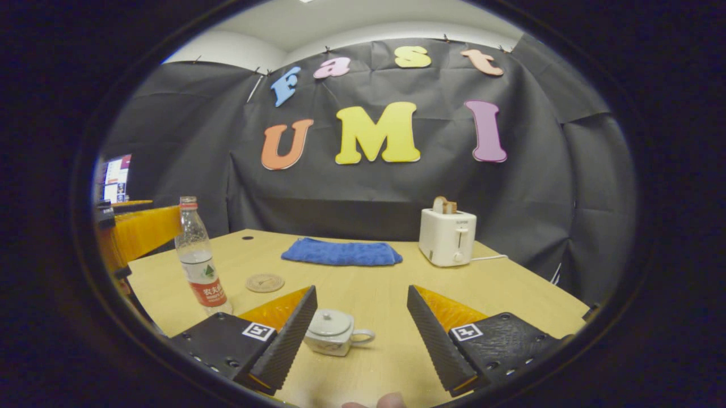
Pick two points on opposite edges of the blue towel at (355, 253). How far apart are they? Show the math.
True size ≈ 35.5 cm
Edges: (288, 249), (402, 256)
Size in the image = √((402 - 288)² + (256 - 249)²) = 114 px
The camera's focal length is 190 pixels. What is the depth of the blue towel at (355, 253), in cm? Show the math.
Distance from the camera = focal length · true size / size in the image = 190 · 35.5 / 114 = 59.2 cm
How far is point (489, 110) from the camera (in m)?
0.533
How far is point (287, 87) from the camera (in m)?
0.930
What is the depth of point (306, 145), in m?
0.872
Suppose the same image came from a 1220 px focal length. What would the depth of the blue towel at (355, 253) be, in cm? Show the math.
Distance from the camera = focal length · true size / size in the image = 1220 · 35.5 / 114 = 379.9 cm
